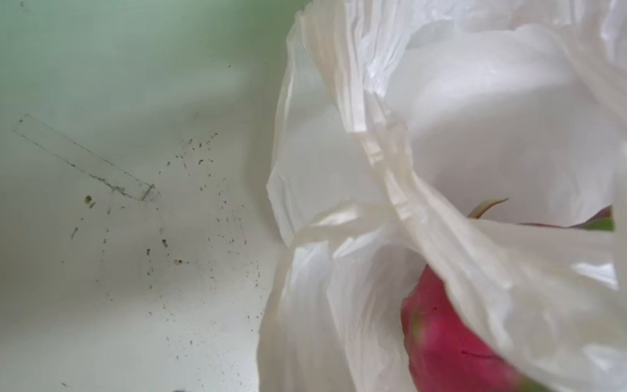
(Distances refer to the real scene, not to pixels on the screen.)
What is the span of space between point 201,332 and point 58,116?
0.151 metres

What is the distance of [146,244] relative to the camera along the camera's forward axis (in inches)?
9.12

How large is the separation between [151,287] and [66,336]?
0.052 meters

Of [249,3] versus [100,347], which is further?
[249,3]

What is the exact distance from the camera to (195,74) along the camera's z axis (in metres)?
0.246

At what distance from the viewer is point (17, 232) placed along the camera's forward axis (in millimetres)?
228

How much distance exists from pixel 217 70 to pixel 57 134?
102 mm

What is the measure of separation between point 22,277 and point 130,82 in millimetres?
125

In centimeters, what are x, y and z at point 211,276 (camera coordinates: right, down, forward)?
(-6.2, 4.7, 23.2)

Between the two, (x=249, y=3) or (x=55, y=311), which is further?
(x=249, y=3)

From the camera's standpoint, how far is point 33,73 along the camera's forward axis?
23.9 centimetres

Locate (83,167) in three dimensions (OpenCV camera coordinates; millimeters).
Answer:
(-139, -16, 235)

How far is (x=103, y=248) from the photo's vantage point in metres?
0.230

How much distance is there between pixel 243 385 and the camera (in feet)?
0.741

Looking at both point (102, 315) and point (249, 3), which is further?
point (249, 3)

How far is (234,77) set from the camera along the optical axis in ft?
0.811

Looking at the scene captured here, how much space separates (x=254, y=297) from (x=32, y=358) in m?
0.127

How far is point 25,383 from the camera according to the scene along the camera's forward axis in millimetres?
219

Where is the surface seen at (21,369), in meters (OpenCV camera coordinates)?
(-0.165, 0.092, 0.220)

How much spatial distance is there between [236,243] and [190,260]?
29 mm

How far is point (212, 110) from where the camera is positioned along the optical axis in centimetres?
24.4
